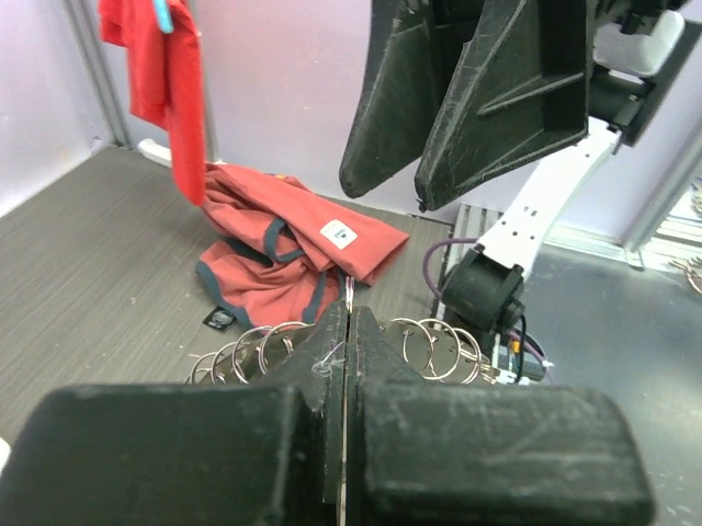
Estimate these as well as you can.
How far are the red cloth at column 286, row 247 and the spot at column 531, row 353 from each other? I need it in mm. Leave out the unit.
357

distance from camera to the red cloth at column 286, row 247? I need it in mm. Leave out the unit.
605

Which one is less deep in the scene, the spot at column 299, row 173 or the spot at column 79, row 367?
spot at column 79, row 367

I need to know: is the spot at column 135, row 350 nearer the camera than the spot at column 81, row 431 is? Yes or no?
no

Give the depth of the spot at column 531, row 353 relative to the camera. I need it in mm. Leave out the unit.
555

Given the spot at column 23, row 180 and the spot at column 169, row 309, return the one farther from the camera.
spot at column 23, row 180

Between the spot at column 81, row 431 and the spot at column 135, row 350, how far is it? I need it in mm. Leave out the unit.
562

